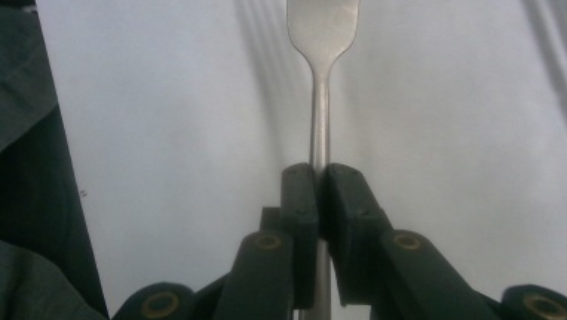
| point (37,182) observed depth | 20.0 centimeters |
| distance camera to point (79,62) | 14.8 centimeters |
| point (527,8) depth | 15.8 centimeters |
| depth at point (245,37) | 15.2 centimeters |
| depth of point (226,11) | 15.3 centimeters |
| point (270,110) depth estimate | 14.8 centimeters |
| point (162,237) distance from lens | 14.0 centimeters |
